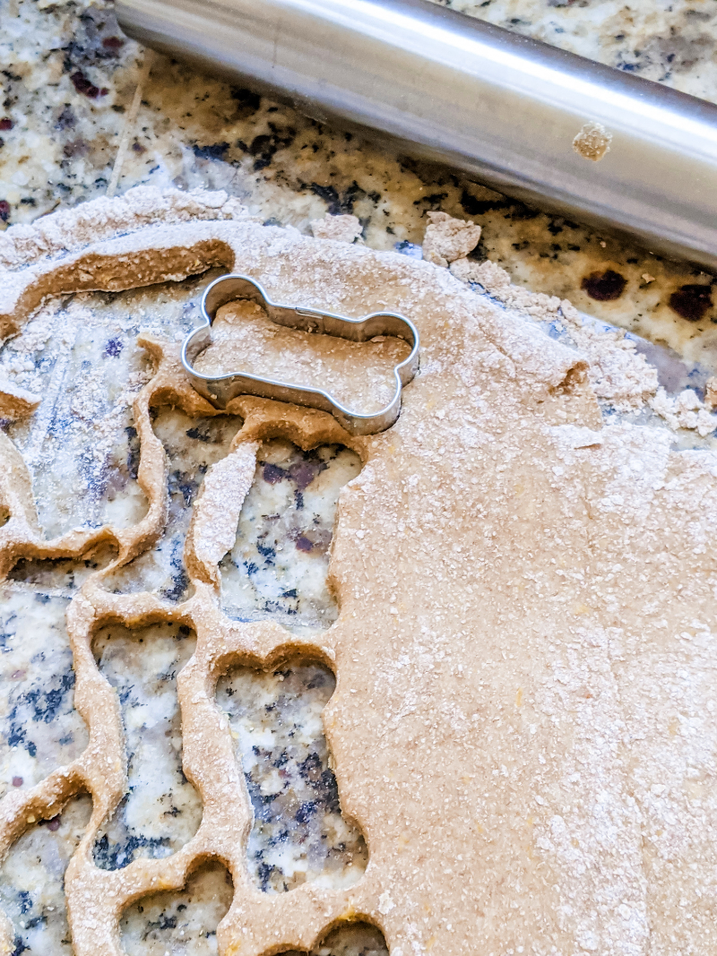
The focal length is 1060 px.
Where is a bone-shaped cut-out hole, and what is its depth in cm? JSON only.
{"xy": [148, 744], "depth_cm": 32.4}
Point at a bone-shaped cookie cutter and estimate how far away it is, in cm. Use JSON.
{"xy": [304, 323], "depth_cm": 36.3}
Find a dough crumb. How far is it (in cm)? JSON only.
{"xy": [448, 238], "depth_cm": 39.5}
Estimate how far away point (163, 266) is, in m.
0.386
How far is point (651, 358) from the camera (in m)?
0.371
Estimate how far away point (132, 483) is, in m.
0.359
